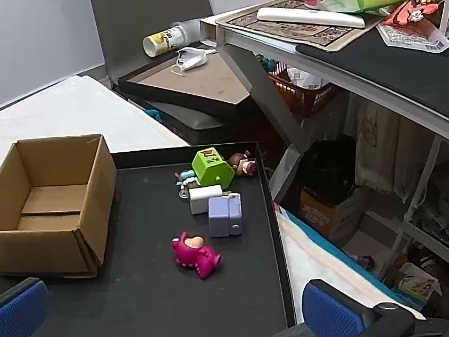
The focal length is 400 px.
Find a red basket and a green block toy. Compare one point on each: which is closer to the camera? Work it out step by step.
Red basket: pixel (305, 102), depth ≈ 73.6 cm
Green block toy: pixel (210, 169), depth ≈ 56.0 cm
Compare the depths: 56.0 < 73.6
Answer: green block toy
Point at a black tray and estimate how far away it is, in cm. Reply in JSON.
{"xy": [146, 306], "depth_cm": 45.8}
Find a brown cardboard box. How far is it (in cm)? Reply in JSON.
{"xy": [39, 179], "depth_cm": 60.9}
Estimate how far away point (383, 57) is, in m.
0.43
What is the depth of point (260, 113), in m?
0.81
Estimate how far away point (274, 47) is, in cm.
49.2
